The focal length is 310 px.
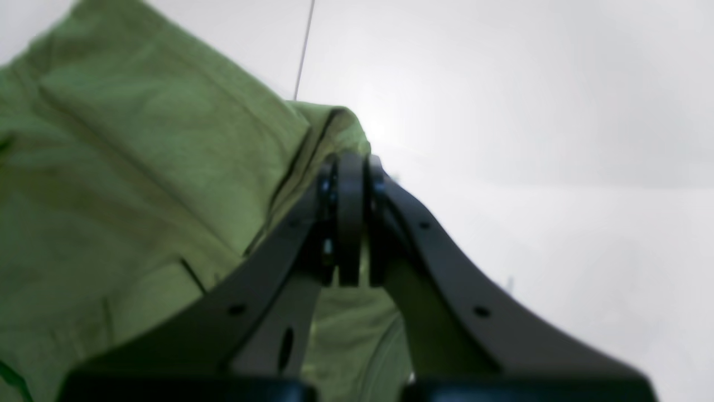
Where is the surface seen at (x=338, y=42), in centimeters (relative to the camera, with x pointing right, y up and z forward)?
(-1.1, 9.3, 17.8)

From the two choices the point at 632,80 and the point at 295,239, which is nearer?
the point at 295,239

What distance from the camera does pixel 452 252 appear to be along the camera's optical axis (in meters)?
0.074

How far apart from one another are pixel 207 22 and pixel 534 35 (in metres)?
0.191

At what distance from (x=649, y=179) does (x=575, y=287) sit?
3.20 inches

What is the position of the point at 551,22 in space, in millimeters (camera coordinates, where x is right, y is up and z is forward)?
(114, 106, 179)

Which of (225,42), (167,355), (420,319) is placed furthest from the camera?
(225,42)

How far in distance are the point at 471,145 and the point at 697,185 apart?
14.9 cm

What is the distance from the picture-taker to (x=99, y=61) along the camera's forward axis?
0.163 meters

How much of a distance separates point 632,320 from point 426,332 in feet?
0.715

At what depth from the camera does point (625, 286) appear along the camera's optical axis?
0.652 ft

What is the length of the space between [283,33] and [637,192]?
23.9cm

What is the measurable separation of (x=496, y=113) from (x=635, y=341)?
0.183 metres

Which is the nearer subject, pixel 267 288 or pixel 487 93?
pixel 267 288

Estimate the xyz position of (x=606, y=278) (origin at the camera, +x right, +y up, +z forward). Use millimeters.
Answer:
(162, -51, 198)

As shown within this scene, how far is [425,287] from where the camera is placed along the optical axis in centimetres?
6.9

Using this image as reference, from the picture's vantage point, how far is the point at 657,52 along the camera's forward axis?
0.594 ft

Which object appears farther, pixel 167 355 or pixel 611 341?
pixel 611 341

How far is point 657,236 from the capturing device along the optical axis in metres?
0.194

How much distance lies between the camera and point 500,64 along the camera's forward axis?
18.1 centimetres

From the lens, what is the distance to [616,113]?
18.5 centimetres

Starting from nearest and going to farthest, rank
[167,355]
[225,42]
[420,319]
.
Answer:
[167,355] → [420,319] → [225,42]

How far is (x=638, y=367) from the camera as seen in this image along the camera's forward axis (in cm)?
20.8
